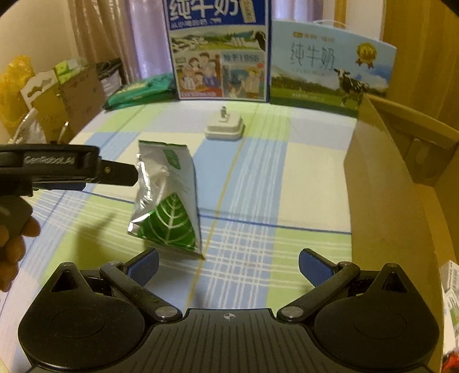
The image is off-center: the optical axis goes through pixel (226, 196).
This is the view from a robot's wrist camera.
x, y, z in cm of the white plug adapter relative to the camera (x right, y down, z forward)? (-0.6, -11.8, 35.4)
